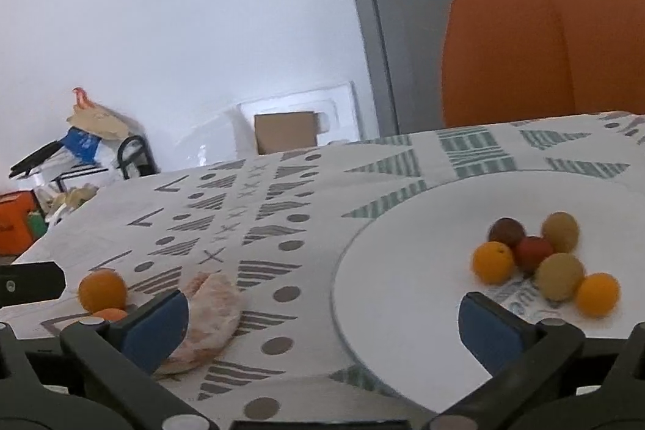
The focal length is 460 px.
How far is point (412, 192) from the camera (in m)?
0.375
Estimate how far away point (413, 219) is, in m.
0.286
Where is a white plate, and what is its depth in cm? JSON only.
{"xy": [404, 277], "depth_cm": 25.6}
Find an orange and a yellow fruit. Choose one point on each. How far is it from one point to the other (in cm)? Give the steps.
Orange: pixel (492, 263), depth ≈ 24.2 cm
Yellow fruit: pixel (102, 288), depth ≈ 29.6 cm
Difference in the image plane ≈ 25.5 cm
Depth difference = 29.6 − 24.2 = 5.4 cm
Total distance = √(difference in the image plane² + depth difference²) = √(25.5² + 5.4²) = 26.1 cm
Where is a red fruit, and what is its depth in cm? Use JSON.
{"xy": [533, 250], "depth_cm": 24.0}
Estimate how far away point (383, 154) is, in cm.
47.0
